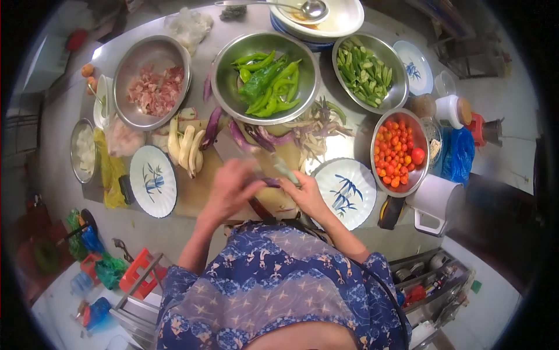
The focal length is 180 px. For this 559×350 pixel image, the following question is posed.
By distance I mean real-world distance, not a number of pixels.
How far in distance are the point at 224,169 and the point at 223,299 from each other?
253 millimetres

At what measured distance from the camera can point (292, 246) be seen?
0.290 m

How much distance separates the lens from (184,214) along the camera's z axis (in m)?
0.531

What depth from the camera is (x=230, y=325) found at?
0.533 feet

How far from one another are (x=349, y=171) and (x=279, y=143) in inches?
9.20

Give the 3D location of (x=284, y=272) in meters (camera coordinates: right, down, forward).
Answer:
(0.016, 0.140, 0.243)

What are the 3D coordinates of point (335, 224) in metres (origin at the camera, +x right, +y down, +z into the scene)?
(0.139, 0.102, 0.375)

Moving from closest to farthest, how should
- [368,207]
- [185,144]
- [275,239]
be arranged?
[275,239], [185,144], [368,207]

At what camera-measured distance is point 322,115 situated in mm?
487

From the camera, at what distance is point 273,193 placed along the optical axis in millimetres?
533

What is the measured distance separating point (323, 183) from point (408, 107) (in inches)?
15.32

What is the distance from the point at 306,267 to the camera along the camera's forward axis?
0.236 metres

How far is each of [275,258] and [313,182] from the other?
18.1 centimetres

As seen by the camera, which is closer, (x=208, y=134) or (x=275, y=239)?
(x=275, y=239)

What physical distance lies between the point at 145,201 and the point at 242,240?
1.425 ft

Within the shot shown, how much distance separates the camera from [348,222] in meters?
0.547

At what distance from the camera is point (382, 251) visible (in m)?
1.481

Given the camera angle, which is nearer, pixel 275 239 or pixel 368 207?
pixel 275 239

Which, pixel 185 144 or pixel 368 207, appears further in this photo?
pixel 368 207

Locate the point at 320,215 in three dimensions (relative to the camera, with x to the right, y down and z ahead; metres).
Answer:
(0.100, 0.078, 0.370)

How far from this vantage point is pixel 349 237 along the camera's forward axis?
0.370m

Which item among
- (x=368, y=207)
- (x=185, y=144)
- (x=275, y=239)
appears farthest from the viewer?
(x=368, y=207)

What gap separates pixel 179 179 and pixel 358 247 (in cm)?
53.6
